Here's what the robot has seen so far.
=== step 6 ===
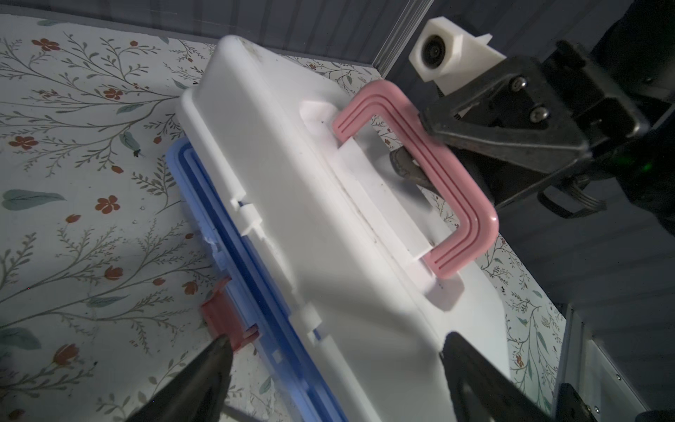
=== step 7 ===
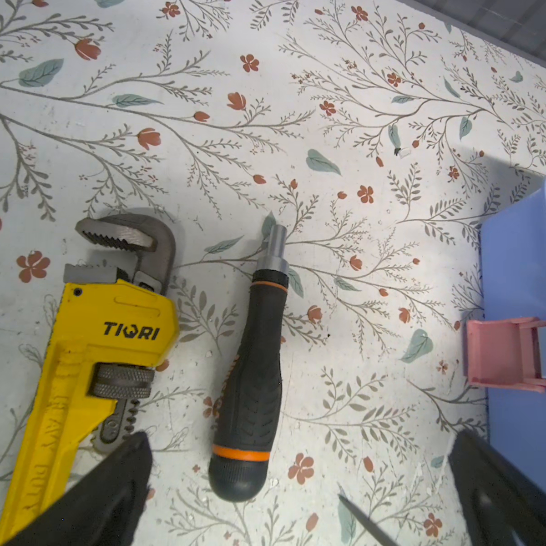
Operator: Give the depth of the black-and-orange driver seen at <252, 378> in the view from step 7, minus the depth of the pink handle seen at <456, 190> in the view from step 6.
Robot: 4.5 centimetres
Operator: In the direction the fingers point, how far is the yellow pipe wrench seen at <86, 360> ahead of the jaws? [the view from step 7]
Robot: 6.2 centimetres
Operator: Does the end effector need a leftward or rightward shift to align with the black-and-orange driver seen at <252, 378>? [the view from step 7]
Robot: left
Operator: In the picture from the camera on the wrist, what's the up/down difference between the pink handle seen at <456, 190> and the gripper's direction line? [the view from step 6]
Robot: up: 4.0 centimetres
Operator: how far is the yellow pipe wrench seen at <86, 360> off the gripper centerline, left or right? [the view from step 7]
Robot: left: 10.9 centimetres
